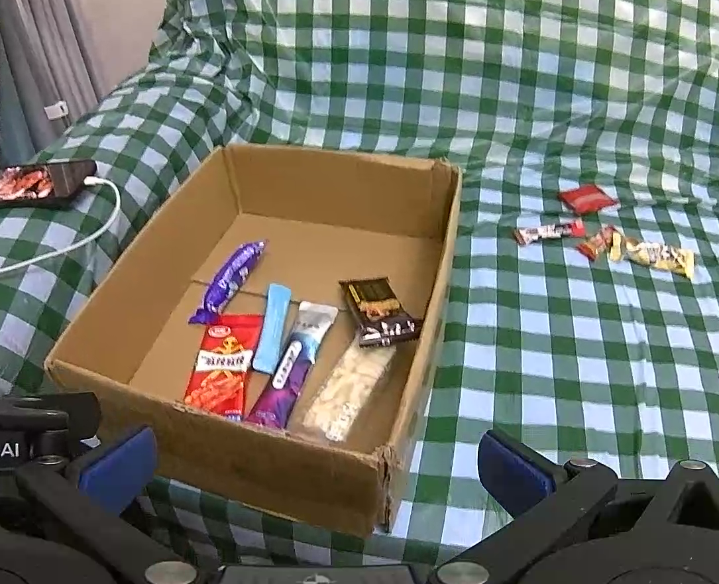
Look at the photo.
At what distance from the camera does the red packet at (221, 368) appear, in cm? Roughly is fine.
About 44 cm.
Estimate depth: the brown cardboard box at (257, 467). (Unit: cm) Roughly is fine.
About 32 cm.
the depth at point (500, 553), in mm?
About 62 mm.
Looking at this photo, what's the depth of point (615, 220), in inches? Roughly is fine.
About 24 in.
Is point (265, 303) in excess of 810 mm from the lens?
No.
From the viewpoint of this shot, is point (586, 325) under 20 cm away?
No.
